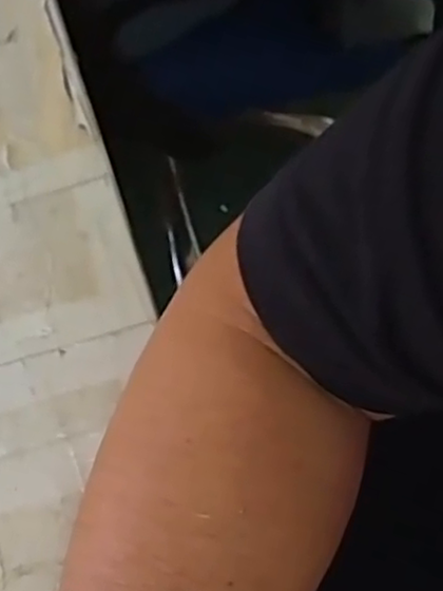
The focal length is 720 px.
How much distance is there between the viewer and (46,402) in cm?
32.9

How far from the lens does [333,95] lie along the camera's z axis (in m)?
0.770

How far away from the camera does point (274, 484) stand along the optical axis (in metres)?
0.252

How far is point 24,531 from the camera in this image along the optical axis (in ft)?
1.014

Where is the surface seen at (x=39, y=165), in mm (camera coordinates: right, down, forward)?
(-93, -65, 369)

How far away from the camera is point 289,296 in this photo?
25.4 centimetres

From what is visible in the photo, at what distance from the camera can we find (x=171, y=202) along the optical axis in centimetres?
111.8

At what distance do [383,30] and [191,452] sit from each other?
52.0 cm

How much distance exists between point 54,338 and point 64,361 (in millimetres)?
13

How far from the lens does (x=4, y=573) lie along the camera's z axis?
0.302 metres

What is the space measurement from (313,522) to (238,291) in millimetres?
88

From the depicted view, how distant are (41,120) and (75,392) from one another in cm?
14.4

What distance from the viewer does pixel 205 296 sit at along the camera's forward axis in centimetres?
26.9

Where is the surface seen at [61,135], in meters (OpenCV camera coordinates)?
(-0.083, -0.081, 0.376)

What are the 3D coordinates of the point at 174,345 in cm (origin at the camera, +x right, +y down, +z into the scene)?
(-1.8, 1.9, 26.3)

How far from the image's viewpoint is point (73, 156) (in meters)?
0.372
